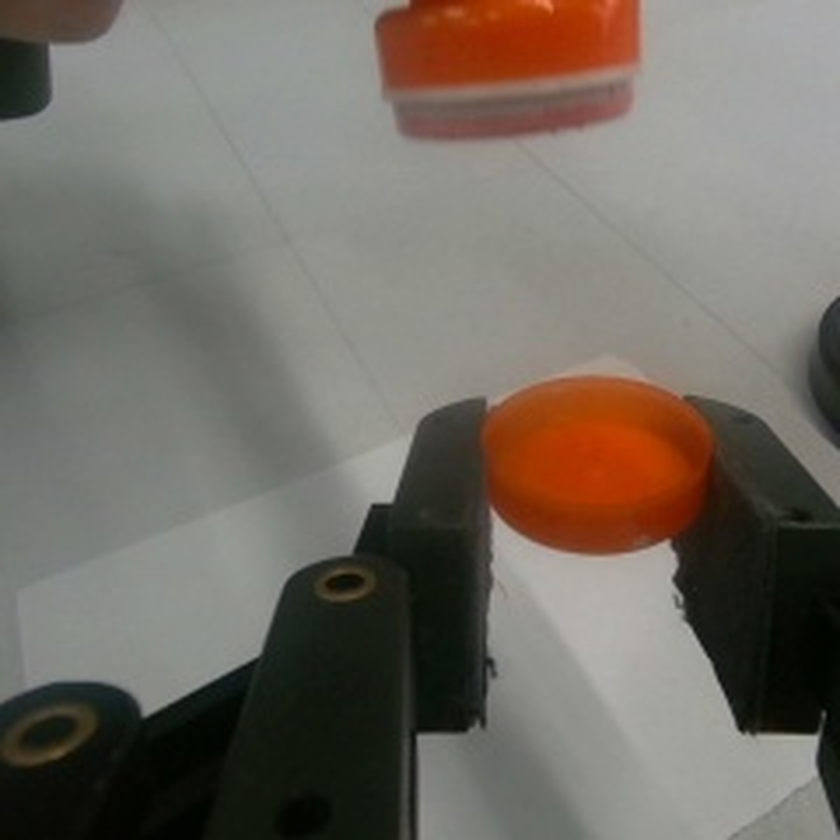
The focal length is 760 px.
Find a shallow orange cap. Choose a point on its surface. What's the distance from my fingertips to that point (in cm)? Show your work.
Where the fingertips would meet: pixel (577, 463), depth ≈ 11.2 cm
Shallow orange cap: pixel (607, 498), depth ≈ 7.2 cm
Ahead = object depth - fingertip depth = 7.2 - 11.2 = -4.0 cm
Right of the fingertips ≈ 0.0 cm
Down from the fingertips ≈ 0.1 cm
Distance = √(ahead² + right² + down²) = √((-4.0)² + 0.0² + 0.1²) = 4.0 cm
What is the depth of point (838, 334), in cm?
18.4
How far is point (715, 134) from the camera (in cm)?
27.9
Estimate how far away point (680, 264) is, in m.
0.225
